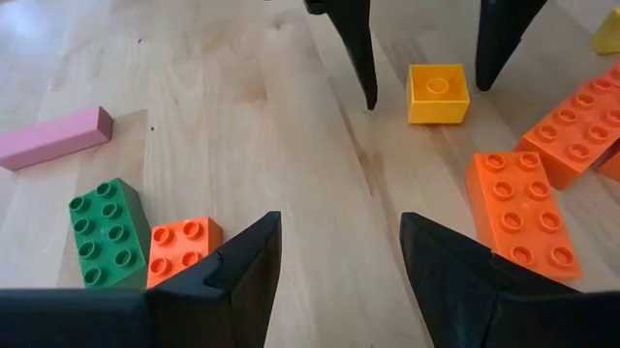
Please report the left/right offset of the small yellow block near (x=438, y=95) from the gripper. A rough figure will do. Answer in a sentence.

In the left-right direction, the small yellow block near (x=438, y=95) is displaced from the claw by 6 cm to the right.

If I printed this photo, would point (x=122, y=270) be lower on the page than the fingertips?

Yes.

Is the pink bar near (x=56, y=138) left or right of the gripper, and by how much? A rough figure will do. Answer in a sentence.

The lateral move that lines the hand up with the pink bar near (x=56, y=138) is 19 cm to the left.

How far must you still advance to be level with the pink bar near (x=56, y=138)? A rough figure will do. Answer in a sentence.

The pink bar near (x=56, y=138) lies ahead of the gripper tips, along the gripper axis, by 12 cm.

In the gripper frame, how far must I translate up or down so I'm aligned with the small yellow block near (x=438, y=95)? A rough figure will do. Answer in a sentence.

In the gripper's frame, the small yellow block near (x=438, y=95) sits relative to its pointing line, up or down, at 4 cm up.

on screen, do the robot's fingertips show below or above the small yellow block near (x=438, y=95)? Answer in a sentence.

In the image, the robot's fingertips are below the small yellow block near (x=438, y=95).

